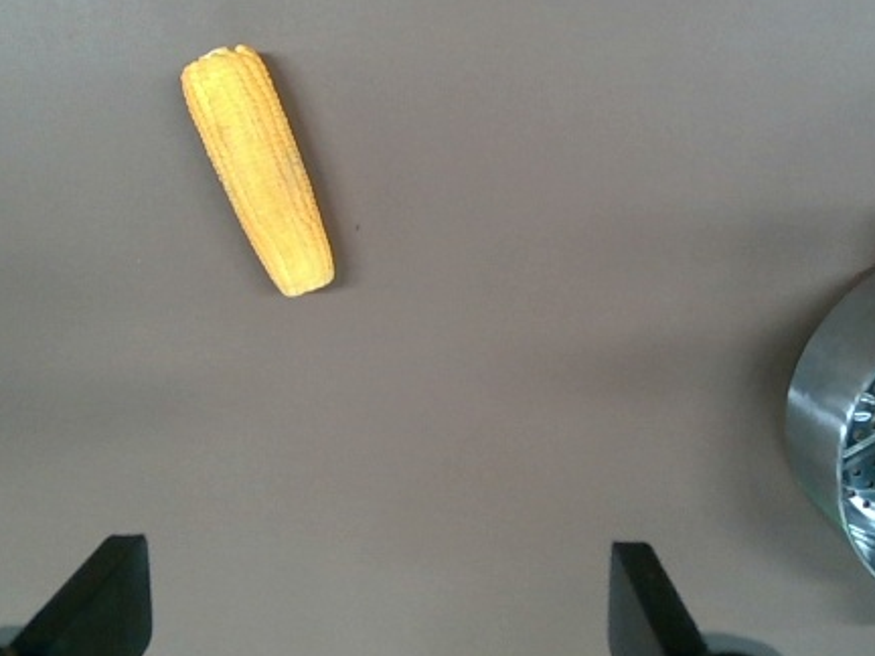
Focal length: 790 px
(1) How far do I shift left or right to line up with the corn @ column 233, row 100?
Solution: left 10.4 centimetres
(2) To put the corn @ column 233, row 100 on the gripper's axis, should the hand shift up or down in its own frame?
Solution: up
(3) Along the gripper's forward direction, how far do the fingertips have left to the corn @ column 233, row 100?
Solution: around 30.4 centimetres
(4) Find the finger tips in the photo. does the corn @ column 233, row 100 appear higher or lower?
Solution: higher
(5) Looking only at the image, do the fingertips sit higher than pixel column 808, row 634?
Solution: yes
